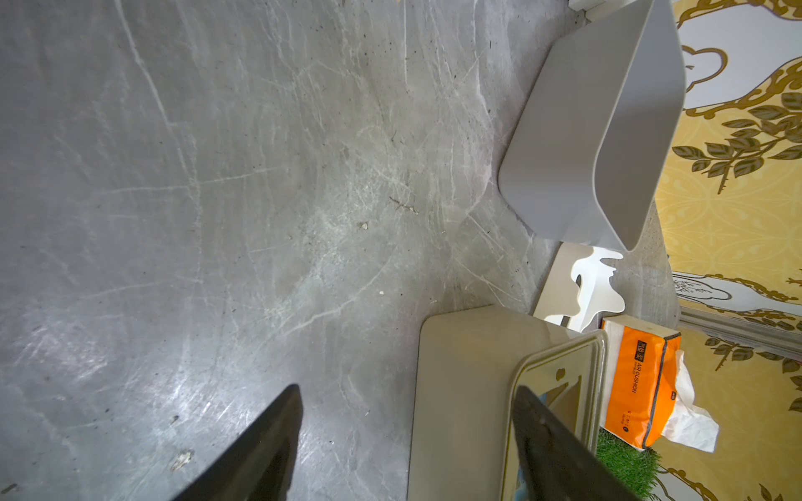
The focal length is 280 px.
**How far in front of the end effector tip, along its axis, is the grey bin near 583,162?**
That'd be 0.141 m.

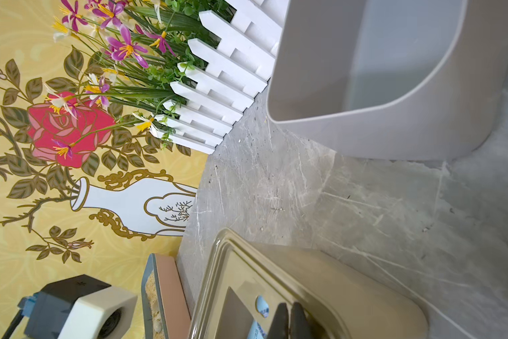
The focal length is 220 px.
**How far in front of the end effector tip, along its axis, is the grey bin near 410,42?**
That'd be 0.153 m.

